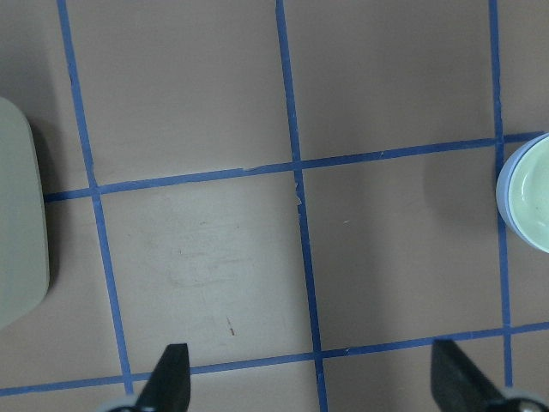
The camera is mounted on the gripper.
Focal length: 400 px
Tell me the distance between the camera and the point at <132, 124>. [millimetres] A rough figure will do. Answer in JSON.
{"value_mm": 456}
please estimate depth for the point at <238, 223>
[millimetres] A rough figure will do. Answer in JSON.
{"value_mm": 480}
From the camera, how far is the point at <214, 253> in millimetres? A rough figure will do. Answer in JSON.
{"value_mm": 486}
